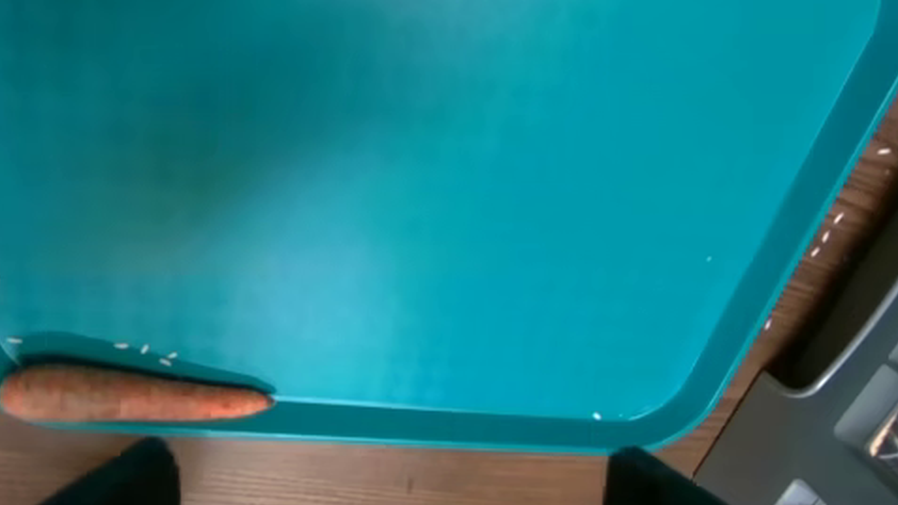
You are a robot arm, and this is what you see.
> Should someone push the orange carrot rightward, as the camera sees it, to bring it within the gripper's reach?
Yes
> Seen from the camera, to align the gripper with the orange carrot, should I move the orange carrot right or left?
Right
